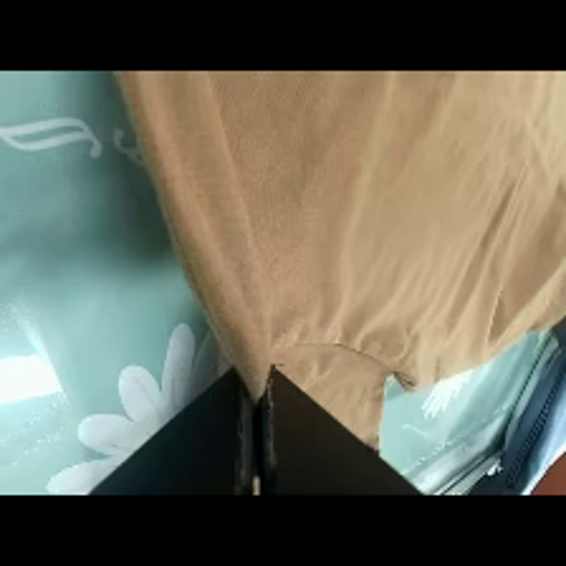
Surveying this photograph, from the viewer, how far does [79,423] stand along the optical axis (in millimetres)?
189

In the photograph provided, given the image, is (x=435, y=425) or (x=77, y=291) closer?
(x=77, y=291)

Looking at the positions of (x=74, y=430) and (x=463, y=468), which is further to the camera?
(x=463, y=468)

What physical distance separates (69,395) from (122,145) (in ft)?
0.249

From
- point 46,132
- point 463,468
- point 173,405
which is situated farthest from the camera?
point 463,468

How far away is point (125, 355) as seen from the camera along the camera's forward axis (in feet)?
0.627

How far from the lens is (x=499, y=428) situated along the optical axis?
69.3cm

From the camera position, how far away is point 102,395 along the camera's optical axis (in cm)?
19.1

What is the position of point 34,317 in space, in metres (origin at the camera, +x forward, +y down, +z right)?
(0.160, 0.006, -0.061)

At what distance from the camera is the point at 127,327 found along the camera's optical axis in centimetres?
18.7

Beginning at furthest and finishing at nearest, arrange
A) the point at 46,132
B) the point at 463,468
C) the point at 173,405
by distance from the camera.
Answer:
the point at 463,468 > the point at 173,405 > the point at 46,132

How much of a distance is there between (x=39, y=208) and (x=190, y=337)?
80mm

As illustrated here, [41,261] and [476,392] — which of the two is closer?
[41,261]

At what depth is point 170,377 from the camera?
8.41 inches

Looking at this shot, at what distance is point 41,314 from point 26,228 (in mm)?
26

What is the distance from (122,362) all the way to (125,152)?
0.068 meters

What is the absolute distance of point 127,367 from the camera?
0.195 m

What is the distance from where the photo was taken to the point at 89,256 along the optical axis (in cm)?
16.5

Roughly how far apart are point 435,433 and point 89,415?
1.257 ft

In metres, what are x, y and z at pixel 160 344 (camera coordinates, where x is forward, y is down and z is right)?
(0.202, 0.017, -0.034)

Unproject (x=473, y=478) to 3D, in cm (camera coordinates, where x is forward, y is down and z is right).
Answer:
(70.8, 21.7, 24.5)

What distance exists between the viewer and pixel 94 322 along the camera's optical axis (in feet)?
0.578

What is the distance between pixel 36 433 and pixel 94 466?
0.032 m
